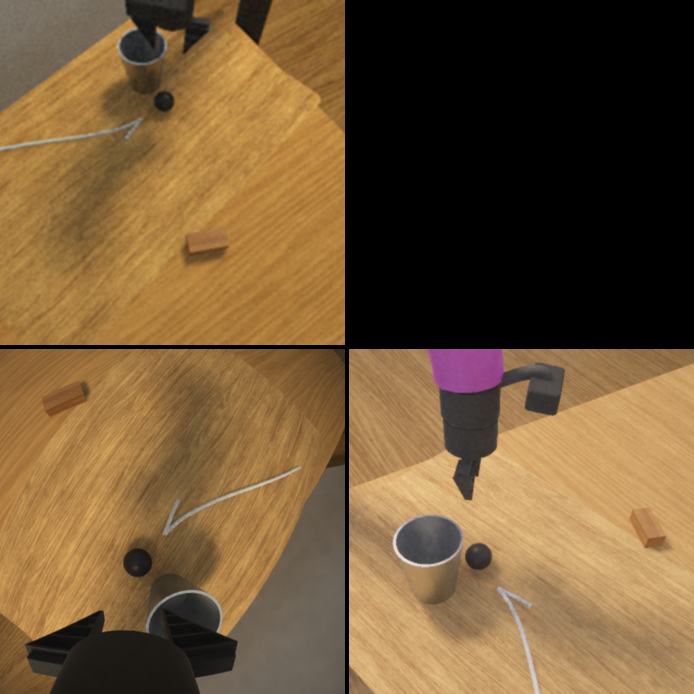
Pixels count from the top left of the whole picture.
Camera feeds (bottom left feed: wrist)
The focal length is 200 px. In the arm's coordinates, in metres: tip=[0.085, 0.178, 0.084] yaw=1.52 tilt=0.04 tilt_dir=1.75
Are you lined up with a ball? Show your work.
Ball: pixel (137, 562)
Going straight down, the gripper lands at: (132, 572)
Offset right in the image ≈ 0.007 m
Offset up in the image ≈ 0.014 m
Image right, in the arm's axes = (cos(yaw), sin(yaw)) = (cos(1.52), sin(1.52)) = (0.051, 0.999)
Image up, in the arm's axes = (-sin(yaw), cos(yaw)) = (-0.999, 0.051)
Move = offset right × image right + offset up × image up = 0.007 × (0.051, 0.999) + 0.014 × (-0.999, 0.051) = (-0.014, 0.008) m
New position = tip + move = (0.085, 0.178) + (-0.014, 0.008) = (0.071, 0.186) m
Length of the move = √((-0.014)² + 0.008²) = 0.016 m
Lined up (within 0.02 m)? 0.016 < 0.02, so yes
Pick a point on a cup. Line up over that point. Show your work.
Cup: pixel (181, 604)
Going straight down, the gripper lands at: (132, 572)
Offset right in the image ≈ 0.074 m
Offset up in the image ≈ -0.067 m
Image right, in the arm's axes = (cos(yaw), sin(yaw)) = (cos(1.52), sin(1.52)) = (0.051, 0.999)
Image up, in the arm's axes = (-sin(yaw), cos(yaw)) = (-0.999, 0.051)
Move = offset right × image right + offset up × image up = 0.074 × (0.051, 0.999) + (-0.067) × (-0.999, 0.051) = (0.071, 0.071) m
New position = tip + move = (0.085, 0.178) + (0.071, 0.071) = (0.156, 0.249) m
Length of the move = √(0.071² + 0.071²) = 0.100 m
Lined up before the move (within 0.02 m)? 0.100 ≥ 0.02, so no
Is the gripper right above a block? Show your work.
Block: pixel (63, 398)
Going straight down, the gripper lands at: (132, 572)
Offset right in the image ≈ -0.096 m
Offset up in the image ≈ 0.258 m
Image right, in the arm's axes = (cos(yaw), sin(yaw)) = (cos(1.52), sin(1.52)) = (0.051, 0.999)
Image up, in the arm's axes = (-sin(yaw), cos(yaw)) = (-0.999, 0.051)
Move = offset right × image right + offset up × image up = -0.096 × (0.051, 0.999) + 0.258 × (-0.999, 0.051) = (-0.263, -0.083) m
New position = tip + move = (0.085, 0.178) + (-0.263, -0.083) = (-0.178, 0.095) m
Length of the move = √((-0.263)² + (-0.083)²) = 0.276 m
Lined up (within 0.02 m)? 0.276 ≥ 0.02, so no
